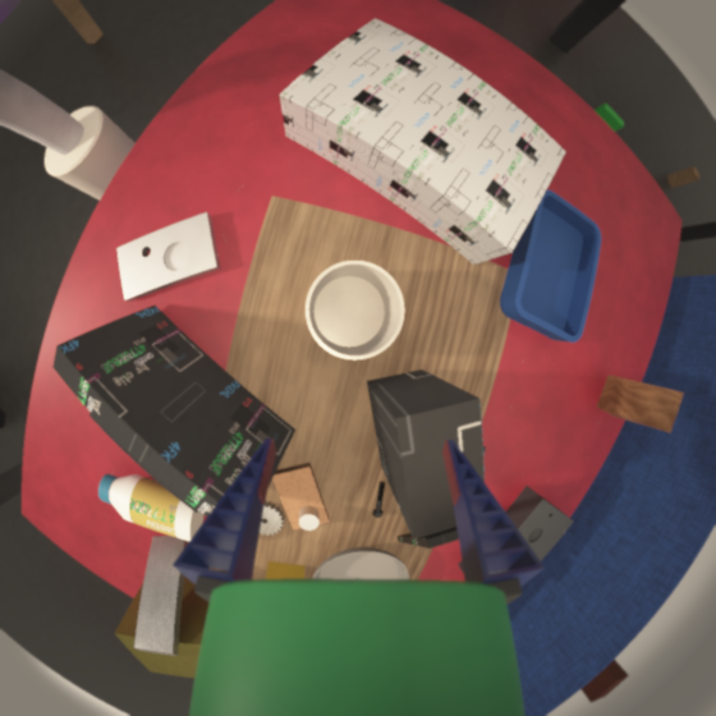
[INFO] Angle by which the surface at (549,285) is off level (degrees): 0
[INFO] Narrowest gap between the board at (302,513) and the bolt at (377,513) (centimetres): 4.3
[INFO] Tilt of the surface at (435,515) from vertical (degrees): 90
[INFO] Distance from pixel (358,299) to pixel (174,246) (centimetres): 17.2
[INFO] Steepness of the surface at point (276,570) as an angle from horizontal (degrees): 90
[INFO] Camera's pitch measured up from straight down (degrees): 9
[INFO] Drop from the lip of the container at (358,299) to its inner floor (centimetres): 4.7
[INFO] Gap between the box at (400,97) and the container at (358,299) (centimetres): 6.9
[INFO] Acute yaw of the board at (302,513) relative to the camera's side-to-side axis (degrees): 76
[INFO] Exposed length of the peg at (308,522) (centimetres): 1.5
